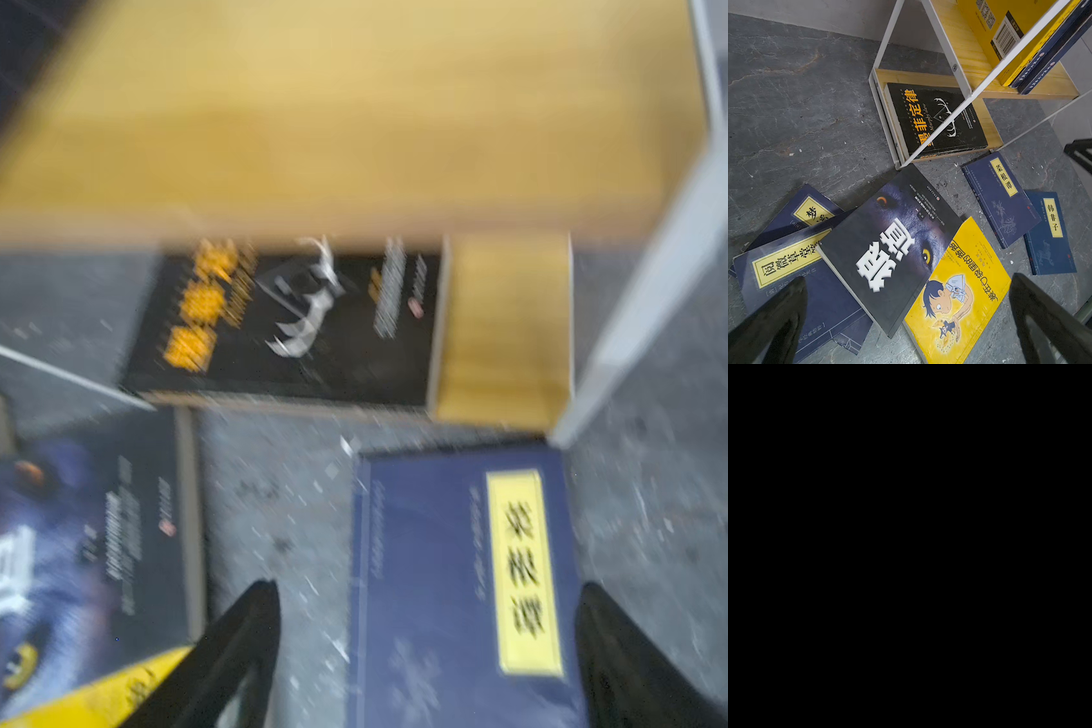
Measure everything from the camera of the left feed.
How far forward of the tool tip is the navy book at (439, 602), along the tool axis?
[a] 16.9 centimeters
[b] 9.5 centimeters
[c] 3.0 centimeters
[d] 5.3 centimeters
[b]

